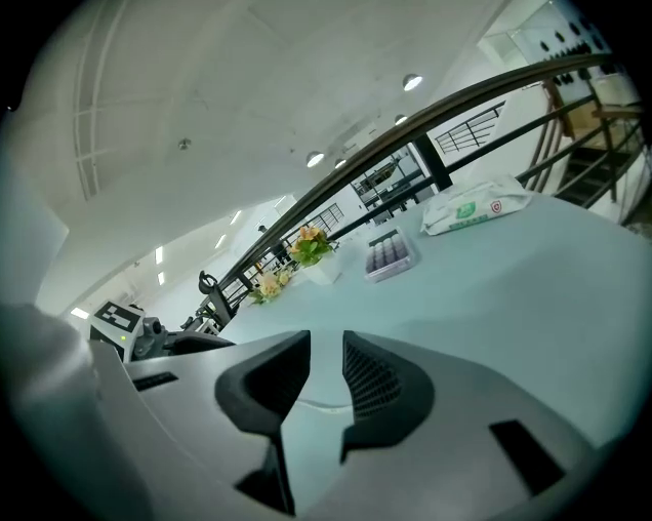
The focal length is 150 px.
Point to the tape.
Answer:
(317, 405)

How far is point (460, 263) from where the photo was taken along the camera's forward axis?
17.0 cm

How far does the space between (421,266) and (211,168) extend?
11.961 feet

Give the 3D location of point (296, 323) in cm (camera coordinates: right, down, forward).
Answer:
(-6.3, 13.7, 32.0)

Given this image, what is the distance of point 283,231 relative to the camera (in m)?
0.807

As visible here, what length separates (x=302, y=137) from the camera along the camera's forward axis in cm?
381.8

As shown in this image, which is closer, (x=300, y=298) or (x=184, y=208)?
(x=300, y=298)

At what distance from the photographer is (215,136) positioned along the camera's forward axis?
1.978m

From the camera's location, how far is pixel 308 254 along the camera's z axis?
356 mm

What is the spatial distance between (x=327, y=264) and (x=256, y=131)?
3.889m

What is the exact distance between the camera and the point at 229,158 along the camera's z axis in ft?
8.307

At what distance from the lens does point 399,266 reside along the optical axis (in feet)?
0.774

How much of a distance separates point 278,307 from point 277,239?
0.487 meters

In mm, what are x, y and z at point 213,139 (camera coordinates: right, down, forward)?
(-2029, -2169, 1989)

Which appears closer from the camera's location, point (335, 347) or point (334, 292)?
point (335, 347)

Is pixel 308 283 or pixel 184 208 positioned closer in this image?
pixel 308 283

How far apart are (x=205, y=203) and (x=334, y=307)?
12.003 ft

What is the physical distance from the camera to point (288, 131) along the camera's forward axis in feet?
10.804
